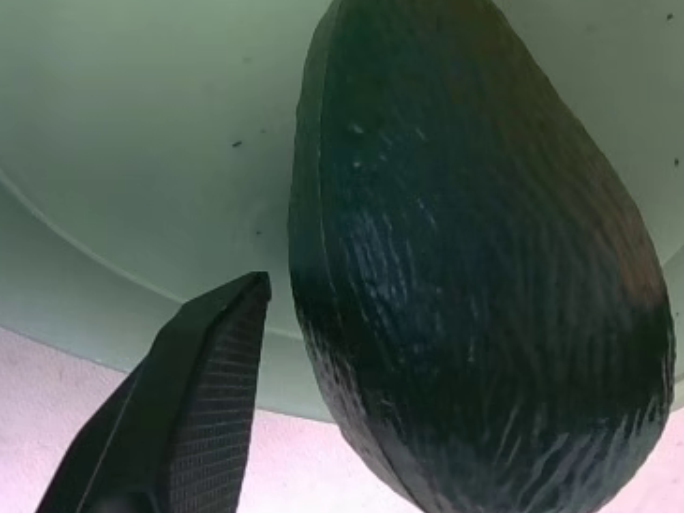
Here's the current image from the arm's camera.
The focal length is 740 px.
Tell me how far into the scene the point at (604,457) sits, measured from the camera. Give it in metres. 0.099 metres
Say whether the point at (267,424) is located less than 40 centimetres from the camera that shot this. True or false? True
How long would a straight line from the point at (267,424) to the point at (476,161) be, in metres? 0.085 metres
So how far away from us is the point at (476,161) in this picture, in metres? 0.099 metres
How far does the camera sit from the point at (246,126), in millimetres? 143 millimetres
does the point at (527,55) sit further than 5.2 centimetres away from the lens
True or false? True
